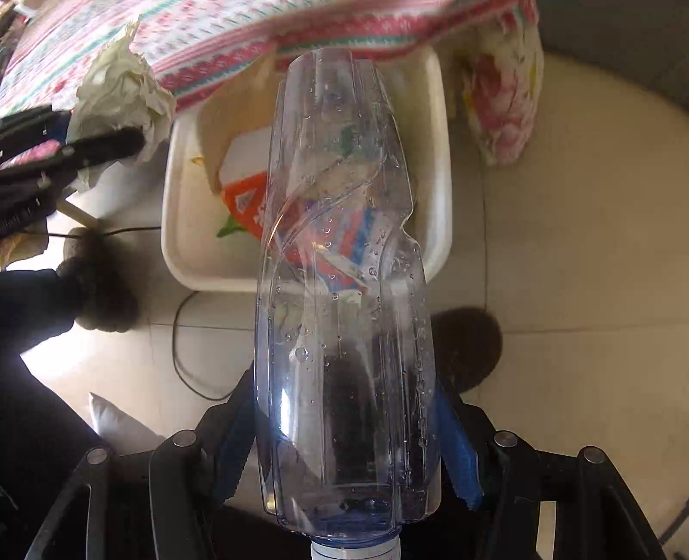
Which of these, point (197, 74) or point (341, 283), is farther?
point (197, 74)

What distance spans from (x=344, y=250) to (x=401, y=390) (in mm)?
54

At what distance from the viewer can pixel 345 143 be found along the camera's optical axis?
11.6 cm

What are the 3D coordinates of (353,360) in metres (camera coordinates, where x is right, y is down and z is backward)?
(0.004, 0.025, -0.092)

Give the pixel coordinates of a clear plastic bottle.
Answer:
(345, 302)

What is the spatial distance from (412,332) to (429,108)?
0.644 ft

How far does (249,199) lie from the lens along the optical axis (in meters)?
0.248

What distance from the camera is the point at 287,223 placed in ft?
0.349

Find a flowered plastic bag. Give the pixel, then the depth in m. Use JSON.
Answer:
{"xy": [504, 95], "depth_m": 0.213}

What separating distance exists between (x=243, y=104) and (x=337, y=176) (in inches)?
6.65

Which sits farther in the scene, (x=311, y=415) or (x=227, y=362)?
(x=227, y=362)

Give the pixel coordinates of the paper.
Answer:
(121,86)

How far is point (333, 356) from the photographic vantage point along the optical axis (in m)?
0.093

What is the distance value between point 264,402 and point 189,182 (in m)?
0.224

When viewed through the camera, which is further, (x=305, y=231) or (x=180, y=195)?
(x=180, y=195)

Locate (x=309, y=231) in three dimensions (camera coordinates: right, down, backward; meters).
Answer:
(-0.012, -0.020, -0.105)

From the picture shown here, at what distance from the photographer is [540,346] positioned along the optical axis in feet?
1.462

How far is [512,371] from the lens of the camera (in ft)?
1.498

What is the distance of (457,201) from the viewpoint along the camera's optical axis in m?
0.437

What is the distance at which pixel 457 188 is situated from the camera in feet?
1.427

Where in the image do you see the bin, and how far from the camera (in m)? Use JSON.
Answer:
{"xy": [172, 224], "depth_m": 0.218}
